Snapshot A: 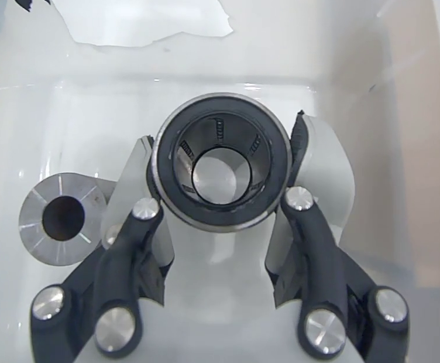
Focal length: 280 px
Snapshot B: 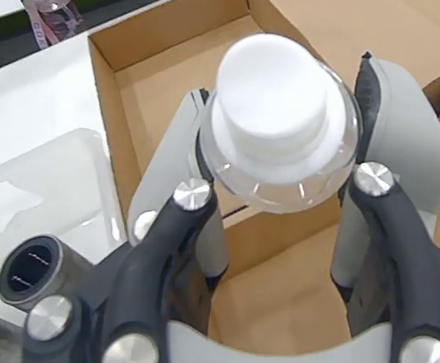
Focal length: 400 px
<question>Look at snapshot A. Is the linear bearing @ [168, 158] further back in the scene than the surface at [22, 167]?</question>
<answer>No</answer>
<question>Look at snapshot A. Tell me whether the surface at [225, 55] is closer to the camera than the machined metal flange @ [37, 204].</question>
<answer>No</answer>
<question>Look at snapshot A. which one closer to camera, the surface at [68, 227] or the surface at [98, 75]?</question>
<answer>The surface at [68, 227]</answer>
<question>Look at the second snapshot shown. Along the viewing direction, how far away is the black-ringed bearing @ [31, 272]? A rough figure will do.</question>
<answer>14 inches</answer>
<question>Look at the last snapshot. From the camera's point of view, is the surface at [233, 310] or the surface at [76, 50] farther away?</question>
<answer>The surface at [76, 50]</answer>
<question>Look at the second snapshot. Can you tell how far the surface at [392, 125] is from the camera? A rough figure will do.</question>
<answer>4 inches</answer>
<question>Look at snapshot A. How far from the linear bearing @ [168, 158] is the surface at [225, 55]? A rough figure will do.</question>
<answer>3 inches</answer>
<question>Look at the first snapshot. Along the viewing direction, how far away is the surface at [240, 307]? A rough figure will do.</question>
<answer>7 inches</answer>
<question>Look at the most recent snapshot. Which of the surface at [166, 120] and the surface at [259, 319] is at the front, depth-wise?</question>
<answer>The surface at [259, 319]</answer>
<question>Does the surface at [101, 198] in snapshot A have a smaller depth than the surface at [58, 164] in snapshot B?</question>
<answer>Yes</answer>
